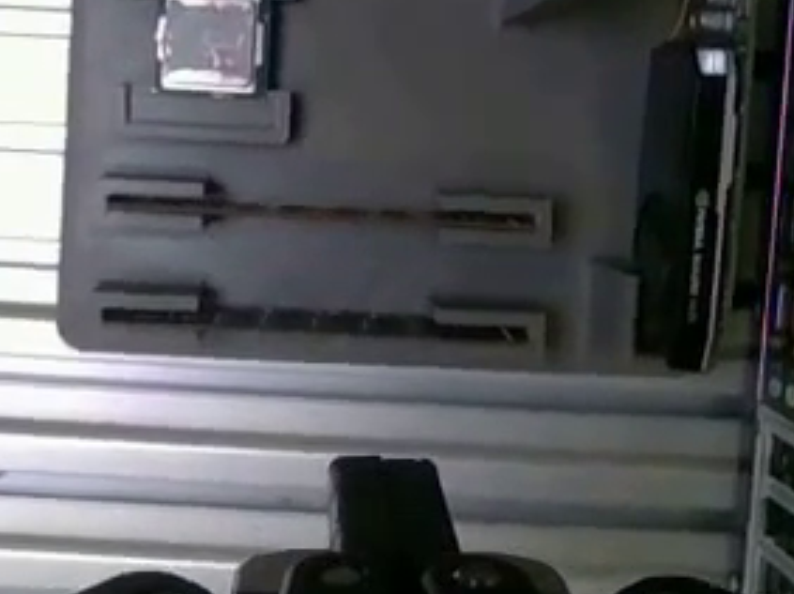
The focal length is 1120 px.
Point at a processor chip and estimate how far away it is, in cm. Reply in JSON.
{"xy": [212, 26], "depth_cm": 35.8}
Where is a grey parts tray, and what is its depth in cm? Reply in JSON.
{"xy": [356, 94], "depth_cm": 36.9}
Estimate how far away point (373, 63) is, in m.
0.369
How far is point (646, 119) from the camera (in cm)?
34.3
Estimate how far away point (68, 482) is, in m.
0.378
